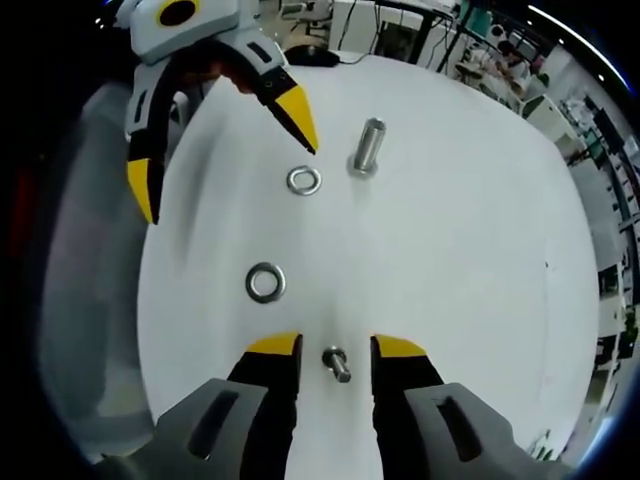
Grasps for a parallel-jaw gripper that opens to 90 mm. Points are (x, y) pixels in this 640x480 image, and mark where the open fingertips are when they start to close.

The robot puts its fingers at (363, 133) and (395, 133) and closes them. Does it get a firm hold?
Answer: No

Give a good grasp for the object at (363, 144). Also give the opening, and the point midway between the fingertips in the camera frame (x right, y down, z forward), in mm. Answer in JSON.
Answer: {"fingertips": [[349, 147], [386, 147]], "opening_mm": 37, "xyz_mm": [39, -93, 185]}

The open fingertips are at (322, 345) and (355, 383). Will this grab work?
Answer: Yes

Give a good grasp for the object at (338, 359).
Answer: [[321, 338], [355, 390]]

